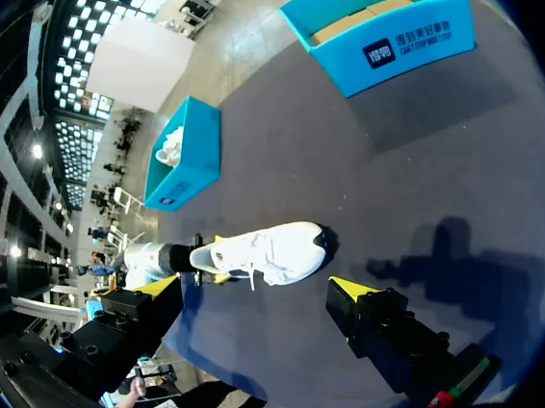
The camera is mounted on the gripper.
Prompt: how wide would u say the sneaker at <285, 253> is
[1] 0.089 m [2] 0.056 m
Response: 1

